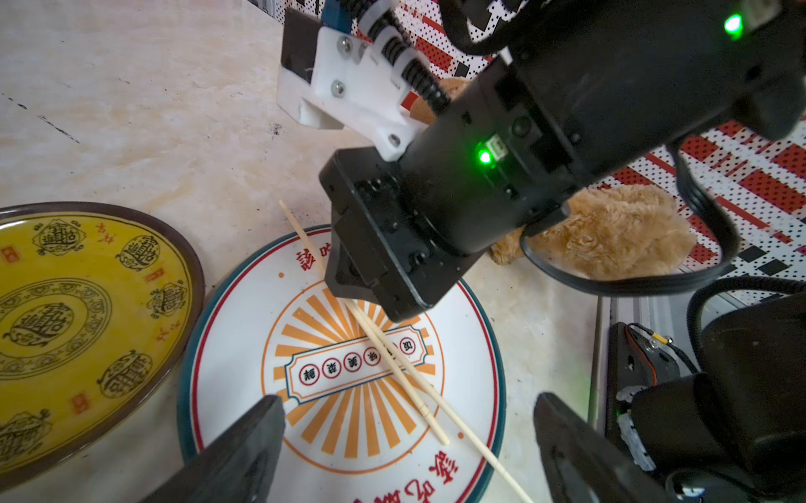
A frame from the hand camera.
[INFO] depth at the plate at pixel (236,332): 17 centimeters
[INFO] side shift to align with the plate at pixel (236,332): 11 centimeters left
